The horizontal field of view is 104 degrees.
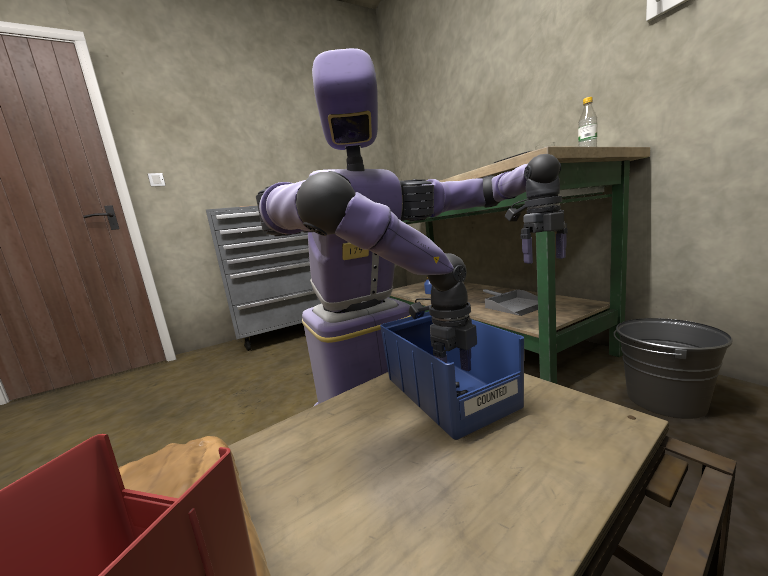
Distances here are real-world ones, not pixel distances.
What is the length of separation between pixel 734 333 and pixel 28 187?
346.7cm

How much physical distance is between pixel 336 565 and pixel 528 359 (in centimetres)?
140.0

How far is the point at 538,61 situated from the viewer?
1514mm

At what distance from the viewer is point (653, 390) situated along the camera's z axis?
0.983 metres

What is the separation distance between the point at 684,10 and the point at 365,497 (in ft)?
5.814

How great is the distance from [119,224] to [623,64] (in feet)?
9.216

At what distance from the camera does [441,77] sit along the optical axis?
2111mm

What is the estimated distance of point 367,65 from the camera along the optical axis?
499 mm

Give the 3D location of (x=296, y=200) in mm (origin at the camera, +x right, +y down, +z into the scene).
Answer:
(-121, -121, 415)

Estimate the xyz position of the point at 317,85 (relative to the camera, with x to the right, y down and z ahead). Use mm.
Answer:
(-110, -335, 495)

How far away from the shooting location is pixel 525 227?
25.69 inches

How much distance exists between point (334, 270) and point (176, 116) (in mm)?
2237

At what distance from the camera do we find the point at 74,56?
173.7 cm

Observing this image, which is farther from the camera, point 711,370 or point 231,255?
point 231,255

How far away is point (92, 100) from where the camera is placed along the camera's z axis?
5.852ft

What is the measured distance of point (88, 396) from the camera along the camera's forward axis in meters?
1.710

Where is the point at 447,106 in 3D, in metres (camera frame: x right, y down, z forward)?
(0.450, -1.285, 2.117)

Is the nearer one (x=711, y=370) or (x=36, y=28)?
(x=711, y=370)

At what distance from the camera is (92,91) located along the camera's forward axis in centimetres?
177.8

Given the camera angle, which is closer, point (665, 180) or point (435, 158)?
point (665, 180)

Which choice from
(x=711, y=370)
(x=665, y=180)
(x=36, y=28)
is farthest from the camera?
(x=36, y=28)

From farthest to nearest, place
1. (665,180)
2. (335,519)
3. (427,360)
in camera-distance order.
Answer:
1. (665,180)
2. (427,360)
3. (335,519)

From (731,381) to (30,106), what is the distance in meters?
3.597
